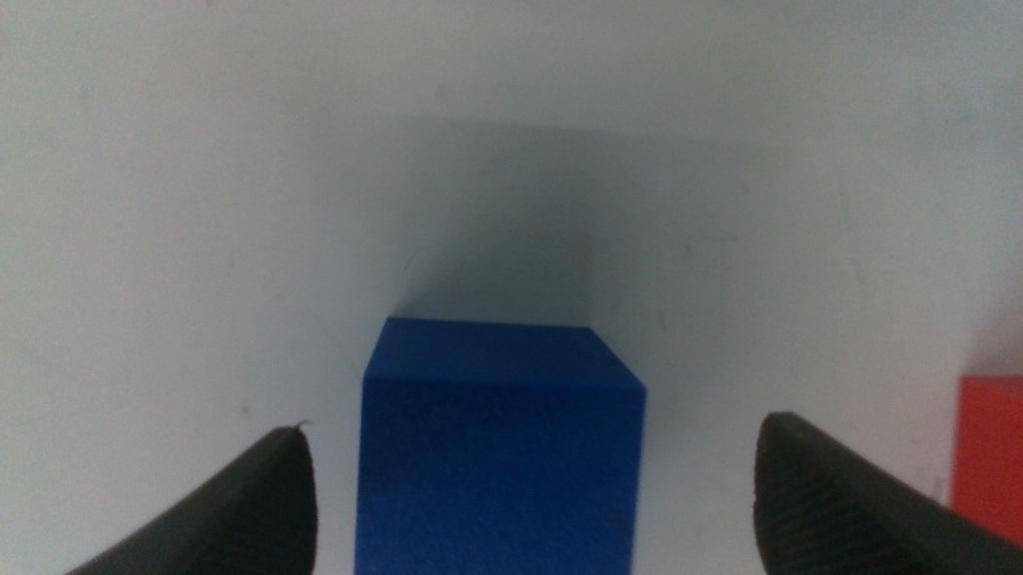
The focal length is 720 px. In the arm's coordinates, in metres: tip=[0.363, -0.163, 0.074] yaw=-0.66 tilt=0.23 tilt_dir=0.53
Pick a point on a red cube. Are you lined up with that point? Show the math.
Red cube: at (988, 438)
Where the gripper would land: (539, 456)
Offset right in the image ≈ 0.112 m
Offset up in the image ≈ -0.020 m, after correcting for the viewing angle (in raw pixels, the point is above the landing spot)
Image right, in the arm's axes = (cos(yaw), sin(yaw)) = (cos(-0.66), sin(-0.66)) = (0.790, -0.613)
Image up, in the arm's axes = (-sin(yaw), cos(yaw)) = (0.613, 0.790)
Move = offset right * image right + offset up * image up = 0.112 * (0.790, -0.613) + (-0.020) * (0.613, 0.790) = (0.076, -0.084) m
Target = tip + move = (0.363, -0.163) + (0.076, -0.084) = (0.439, -0.247) m
Length of the move = sqrt(0.076^2 + (-0.084)^2) = 0.113 m
Lined up (within 0.02 m)? 0.113 >= 0.02, so no
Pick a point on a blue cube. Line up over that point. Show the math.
Blue cube: at (502, 404)
Where the gripper would land: (539, 456)
Offset right in the image ≈ -0.005 m
Offset up in the image ≈ 0.009 m
Image right, in the arm's axes = (cos(yaw), sin(yaw)) = (cos(-0.66), sin(-0.66)) = (0.790, -0.613)
Image up, in the arm's axes = (-sin(yaw), cos(yaw)) = (0.613, 0.790)
Move = offset right * image right + offset up * image up = -0.005 * (0.790, -0.613) + 0.009 * (0.613, 0.790) = (0.002, 0.010) m
Target = tip + move = (0.363, -0.163) + (0.002, 0.010) = (0.365, -0.153) m
Length of the move = sqrt(0.002^2 + 0.010^2) = 0.010 m
Lined up before moving (within 0.02 m)? 0.010 < 0.02, so yes
